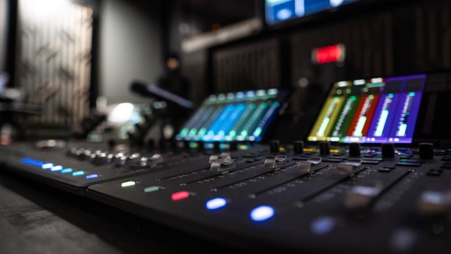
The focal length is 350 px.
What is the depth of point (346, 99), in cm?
66.1
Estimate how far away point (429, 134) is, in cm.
53.7
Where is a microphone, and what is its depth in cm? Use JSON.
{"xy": [159, 94], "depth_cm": 98.7}
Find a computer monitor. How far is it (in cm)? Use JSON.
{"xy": [370, 110], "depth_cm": 61.3}
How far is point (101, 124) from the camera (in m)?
1.226
